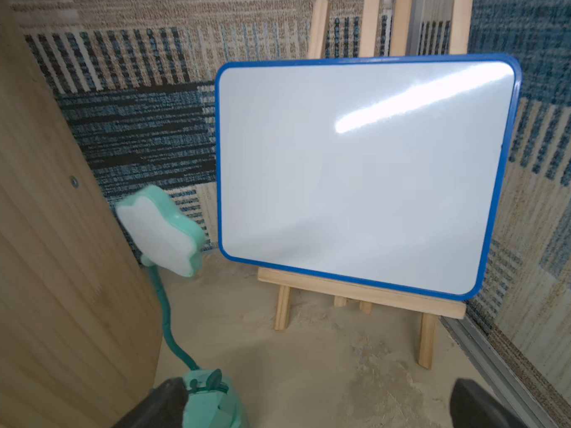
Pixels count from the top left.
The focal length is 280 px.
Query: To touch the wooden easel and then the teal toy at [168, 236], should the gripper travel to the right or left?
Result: left
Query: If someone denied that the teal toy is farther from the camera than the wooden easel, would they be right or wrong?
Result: right
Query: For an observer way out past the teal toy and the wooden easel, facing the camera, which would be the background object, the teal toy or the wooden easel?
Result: the teal toy
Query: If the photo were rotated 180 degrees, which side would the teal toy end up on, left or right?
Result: right
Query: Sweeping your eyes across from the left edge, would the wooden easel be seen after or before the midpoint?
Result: after
